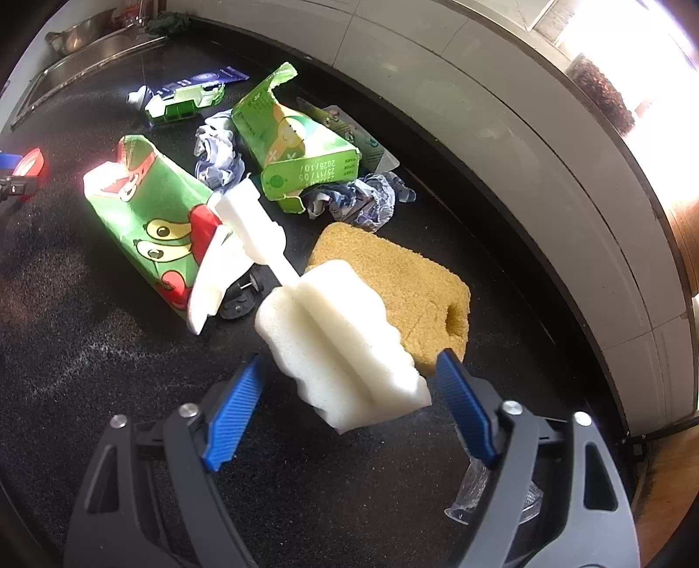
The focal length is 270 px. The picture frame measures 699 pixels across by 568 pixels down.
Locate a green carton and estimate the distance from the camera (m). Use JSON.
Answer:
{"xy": [153, 214], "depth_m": 0.100}

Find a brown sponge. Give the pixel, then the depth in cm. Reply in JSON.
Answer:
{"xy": [393, 280], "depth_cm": 14.8}

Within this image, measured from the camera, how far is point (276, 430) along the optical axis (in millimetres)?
123

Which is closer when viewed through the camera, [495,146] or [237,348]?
[237,348]

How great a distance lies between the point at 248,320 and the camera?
0.142 m

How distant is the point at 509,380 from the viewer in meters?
0.186

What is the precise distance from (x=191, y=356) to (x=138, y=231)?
0.071 m

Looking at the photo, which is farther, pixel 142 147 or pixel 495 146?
pixel 495 146

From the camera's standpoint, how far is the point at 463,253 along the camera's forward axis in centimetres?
22.3

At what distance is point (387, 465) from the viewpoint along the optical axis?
0.132 metres

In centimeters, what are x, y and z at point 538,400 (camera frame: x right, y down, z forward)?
(17.5, 10.7, 19.0)

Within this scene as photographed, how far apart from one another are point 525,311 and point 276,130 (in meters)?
0.264

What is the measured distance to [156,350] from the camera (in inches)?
4.56

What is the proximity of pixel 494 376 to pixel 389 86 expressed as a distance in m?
0.284

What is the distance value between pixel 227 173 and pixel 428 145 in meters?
0.175

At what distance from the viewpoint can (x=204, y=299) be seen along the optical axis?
3.80 inches

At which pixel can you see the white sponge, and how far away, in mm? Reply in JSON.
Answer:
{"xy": [341, 345], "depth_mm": 101}

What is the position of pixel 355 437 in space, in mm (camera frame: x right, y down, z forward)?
(2, 85, 134)

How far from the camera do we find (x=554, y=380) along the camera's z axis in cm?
20.7

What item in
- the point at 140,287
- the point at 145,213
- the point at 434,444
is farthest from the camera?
the point at 434,444
